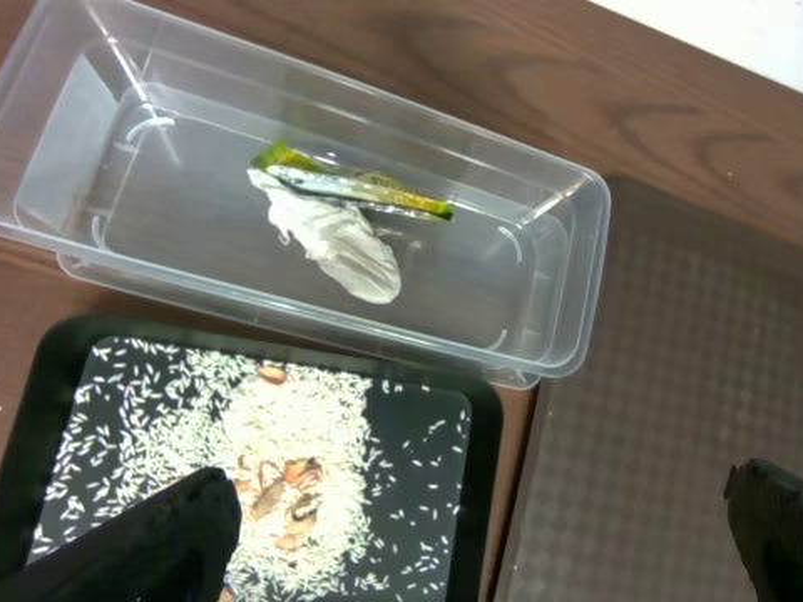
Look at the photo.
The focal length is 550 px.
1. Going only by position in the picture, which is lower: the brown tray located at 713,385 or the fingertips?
The fingertips.
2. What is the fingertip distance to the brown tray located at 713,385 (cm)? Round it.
42cm.
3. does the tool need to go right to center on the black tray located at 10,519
No.
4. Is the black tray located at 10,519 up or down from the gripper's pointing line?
Down.
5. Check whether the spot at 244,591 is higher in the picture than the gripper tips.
No.
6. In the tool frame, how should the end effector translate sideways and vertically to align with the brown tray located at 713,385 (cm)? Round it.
Right by 20cm / down by 19cm.
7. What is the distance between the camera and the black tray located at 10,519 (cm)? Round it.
30cm.
